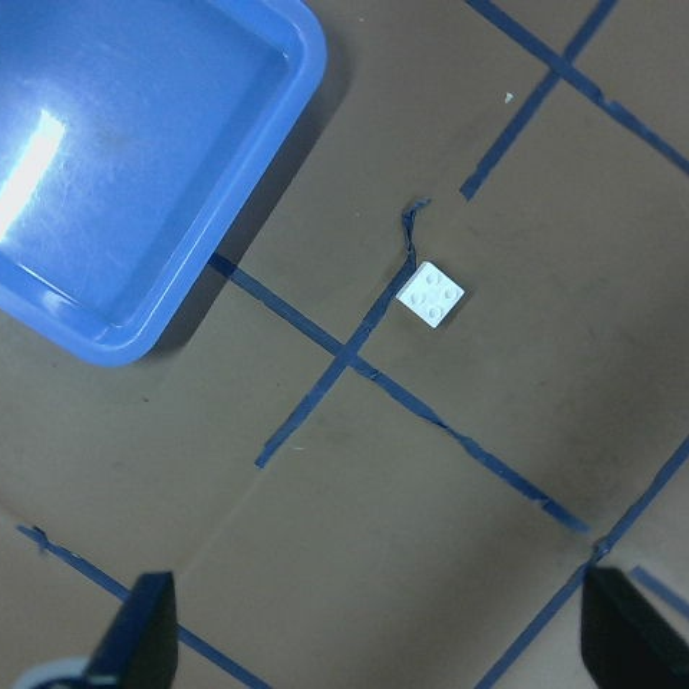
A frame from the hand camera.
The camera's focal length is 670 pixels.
> The white block: left or right of the hand?
right
> how far in front of the tool tip is the white block, along the approach
290 millimetres
> Please give the three-axis offset from the jaws to the blue tray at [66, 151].
left: 186 millimetres, up: 154 millimetres and forward: 303 millimetres
> Looking through the gripper camera, what's the vertical distance between the gripper's aim line and the white block?
up: 60 millimetres
